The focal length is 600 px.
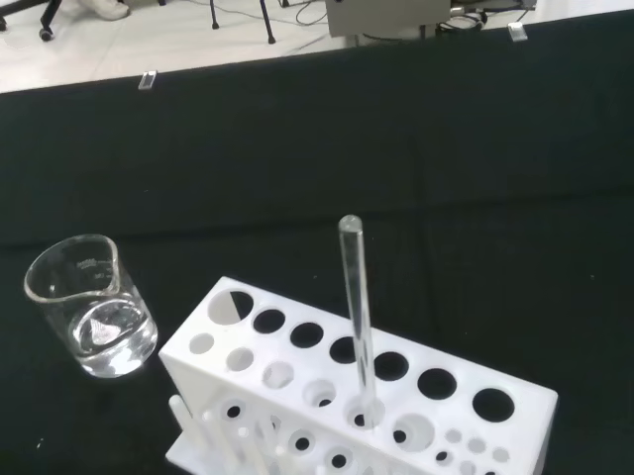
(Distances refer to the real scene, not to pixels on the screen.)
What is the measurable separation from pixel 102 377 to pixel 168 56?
2.38 meters

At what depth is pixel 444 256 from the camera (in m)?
0.53

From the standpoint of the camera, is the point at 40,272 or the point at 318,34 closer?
the point at 40,272

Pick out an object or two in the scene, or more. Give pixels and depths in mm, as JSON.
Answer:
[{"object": "white test tube rack", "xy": [337, 396], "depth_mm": 343}]

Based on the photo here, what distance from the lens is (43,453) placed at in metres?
0.45

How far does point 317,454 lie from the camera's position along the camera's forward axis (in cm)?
40.9

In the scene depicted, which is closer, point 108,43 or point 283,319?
point 283,319

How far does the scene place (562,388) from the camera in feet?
1.40

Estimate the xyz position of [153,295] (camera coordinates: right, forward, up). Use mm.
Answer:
(-150, 547, -51)

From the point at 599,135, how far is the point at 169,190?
45.3cm

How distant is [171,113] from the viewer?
77.9 centimetres

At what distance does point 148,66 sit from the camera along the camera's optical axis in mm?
2592

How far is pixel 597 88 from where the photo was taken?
0.69 m

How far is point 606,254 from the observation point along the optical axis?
0.51m

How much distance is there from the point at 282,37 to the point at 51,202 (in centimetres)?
211.4

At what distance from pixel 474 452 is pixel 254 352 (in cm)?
14.0

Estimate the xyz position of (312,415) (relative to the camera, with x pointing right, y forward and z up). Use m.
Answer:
(-0.004, 0.336, -0.098)

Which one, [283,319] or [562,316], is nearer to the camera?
[283,319]
